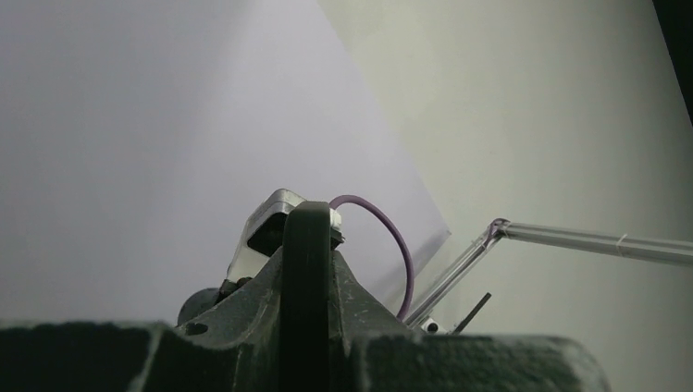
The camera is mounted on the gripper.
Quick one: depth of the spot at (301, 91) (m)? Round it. Around 0.84 meters.
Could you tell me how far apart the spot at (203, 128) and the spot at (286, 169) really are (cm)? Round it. Around 18 centimeters.
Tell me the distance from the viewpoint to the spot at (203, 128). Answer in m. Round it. Around 0.75 meters.
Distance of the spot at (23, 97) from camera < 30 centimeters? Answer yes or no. No.
